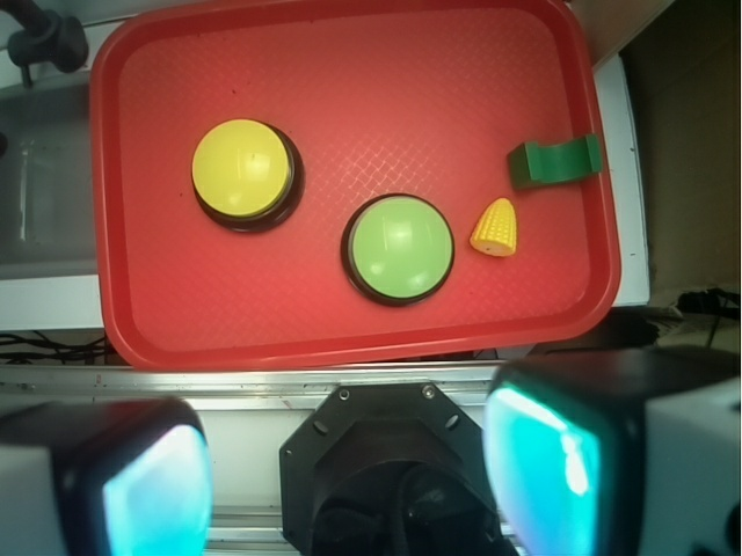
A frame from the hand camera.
At what distance from the camera does the red tray at (349, 48) appear?
(1) 12.2 inches
(2) 24.8 inches
(1) 12.2 inches
Please give distance of the red tray at (349, 48) from the pale green domed button at (400, 246).
(1) 3.3 inches
(2) 1.6 inches
(3) 7.0 inches
(3) 7.0 inches
need width of the green block at (555, 160)
(1) 0.7 inches
(2) 1.2 inches
(2) 1.2 inches
Need the green block at (555, 160)'s length.
(1) 1.7 inches
(2) 2.7 inches
(2) 2.7 inches
Planning a pinch grasp: is the pale green domed button at (400, 246) narrower than the 1.6 inches finger gap?
(1) Yes
(2) No
(2) No
how far apart the green block at (555, 160) and the yellow button at (240, 170)
(1) 9.6 inches
(2) 15.7 inches
(1) 9.6 inches
How far is the green block at (555, 160) from me, looking through this camera?
(1) 58.1 inches
(2) 19.9 inches
(3) 11.7 inches
(4) 34.0 inches
(3) 11.7 inches
